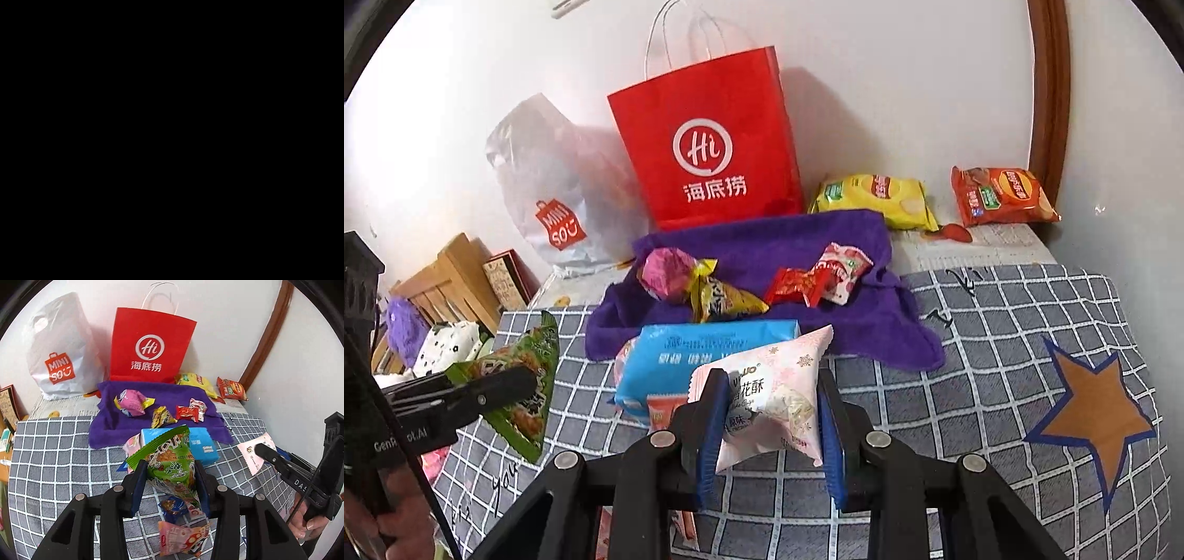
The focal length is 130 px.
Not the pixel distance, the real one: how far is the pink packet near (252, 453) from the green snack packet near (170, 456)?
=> about 14.2 cm
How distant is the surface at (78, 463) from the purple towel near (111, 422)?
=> about 12.3 cm
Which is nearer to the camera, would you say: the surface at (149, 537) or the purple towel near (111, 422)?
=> the surface at (149, 537)
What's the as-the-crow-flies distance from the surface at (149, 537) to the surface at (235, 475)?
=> about 26.2 cm
